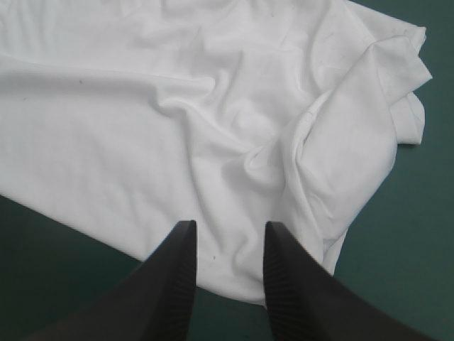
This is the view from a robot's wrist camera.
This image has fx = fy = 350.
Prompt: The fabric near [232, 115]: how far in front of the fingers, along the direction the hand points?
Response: 8.7 inches

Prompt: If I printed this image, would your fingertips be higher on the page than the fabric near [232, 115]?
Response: no

